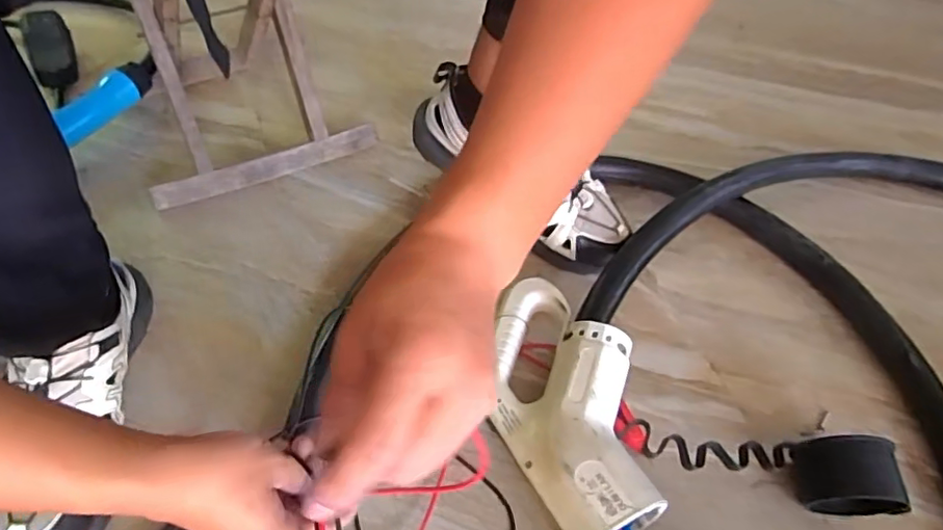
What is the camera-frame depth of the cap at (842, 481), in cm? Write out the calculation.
Edges: (789, 478), (903, 478)
Real size across the view: about 9.5 cm
Size in the image = 903 - 789 = 114 px
Focal length: about 590 px
Depth = focal length * real size / size in the image = 590 * 9.5 / 114 = 49.2 cm
